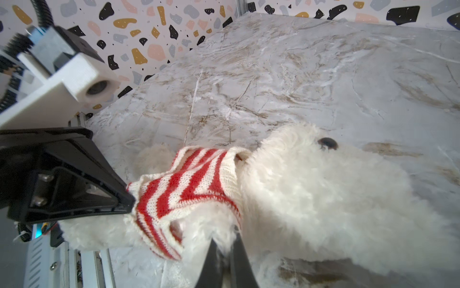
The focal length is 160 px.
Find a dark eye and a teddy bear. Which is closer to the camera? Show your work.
Dark eye: pixel (326, 141), depth ≈ 13.6 cm
Teddy bear: pixel (315, 199), depth ≈ 10.9 cm
Depths: 10.9 < 13.6
Closer: teddy bear
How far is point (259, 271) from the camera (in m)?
0.184
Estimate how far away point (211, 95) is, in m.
0.400
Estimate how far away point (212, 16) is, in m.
0.651
